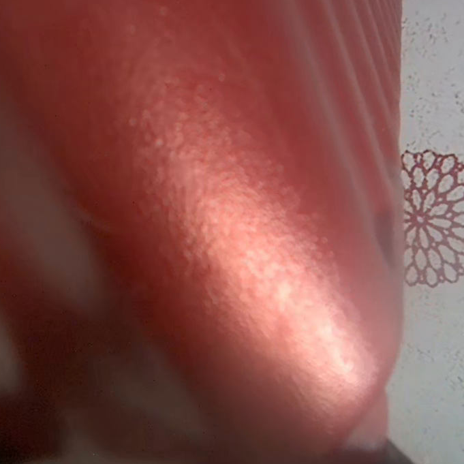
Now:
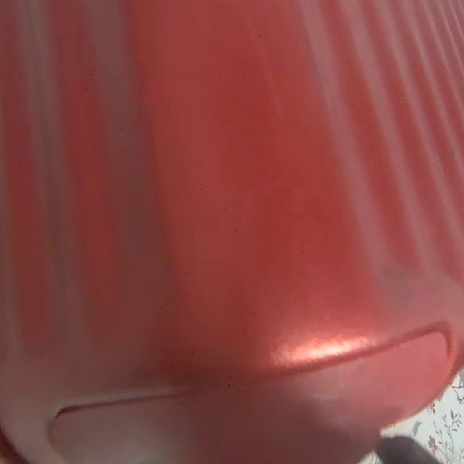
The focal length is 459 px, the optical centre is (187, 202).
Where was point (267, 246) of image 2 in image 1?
moved
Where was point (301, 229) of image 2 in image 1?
moved
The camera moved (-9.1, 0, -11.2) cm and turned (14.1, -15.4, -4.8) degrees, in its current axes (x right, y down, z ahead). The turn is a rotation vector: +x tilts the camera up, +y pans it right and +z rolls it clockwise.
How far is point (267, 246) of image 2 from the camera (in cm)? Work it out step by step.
In image 1: it moved, so can't triangulate
Depth: about 8.0 cm
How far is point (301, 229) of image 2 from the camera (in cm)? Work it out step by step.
In image 1: it moved, so can't triangulate
Depth: about 8.2 cm
